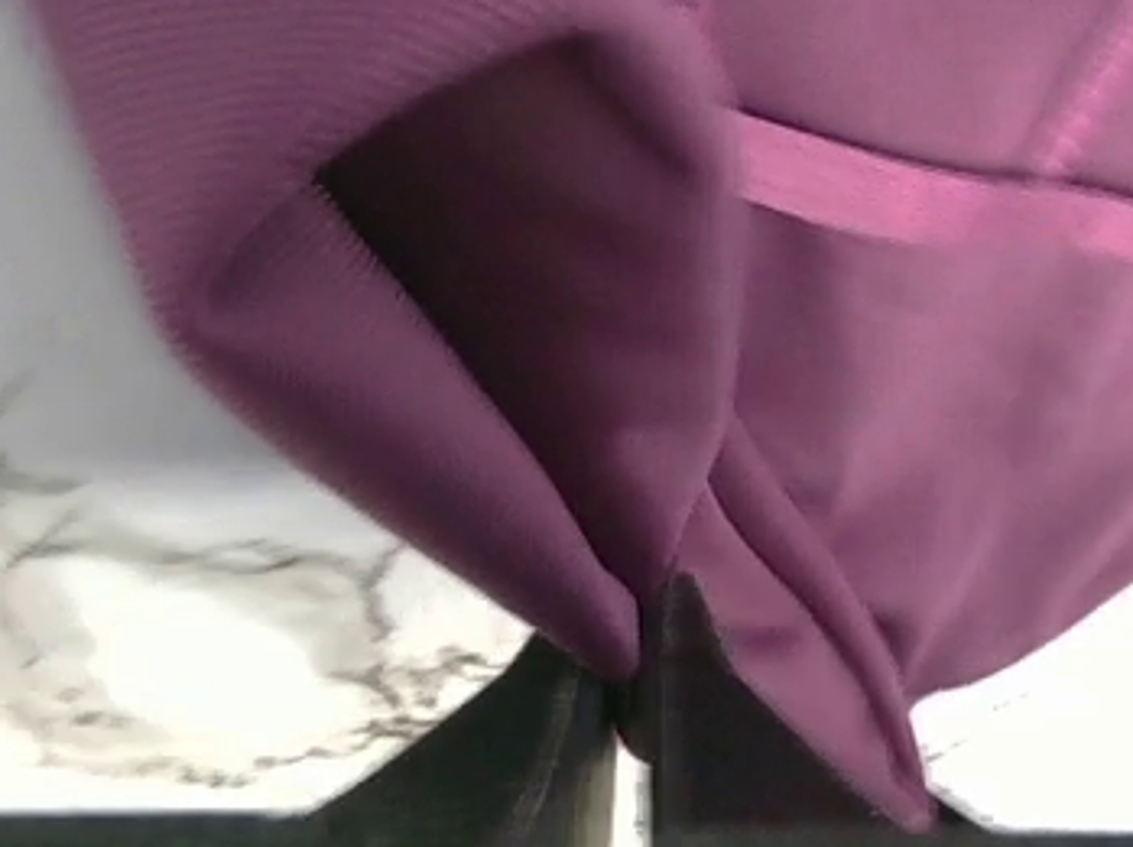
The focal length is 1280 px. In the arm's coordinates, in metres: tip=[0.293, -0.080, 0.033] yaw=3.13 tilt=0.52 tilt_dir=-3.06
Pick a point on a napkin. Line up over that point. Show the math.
Napkin: at (618, 614)
Where the gripper would land: (563, 485)
Gap right in the image ≈ -0.009 m (as if seen from straight overhead; perspective puts the point's pixel right of the landing spot)
Gap up in the image ≈ 0.020 m (as if seen from straight overhead; perspective puts the point's pixel below the landing spot)
Image right, in the arm's axes = (cos(yaw), sin(yaw)) = (cos(3.13), sin(3.13)) = (-1.000, 0.012)
Image up, in the arm's axes = (-sin(yaw), cos(yaw)) = (-0.012, -1.000)
Move = gap right · image right + gap up · image up = -0.009 · (-1.000, 0.012) + 0.020 · (-0.012, -1.000) = (0.009, -0.020) m
New position = tip + move = (0.293, -0.080) + (0.009, -0.020) = (0.302, -0.100) m
Distance to move = √(0.009² + (-0.020)²) = 0.022 m
Lined up before the move (within 0.02 m)? 0.022 ≥ 0.02, so no
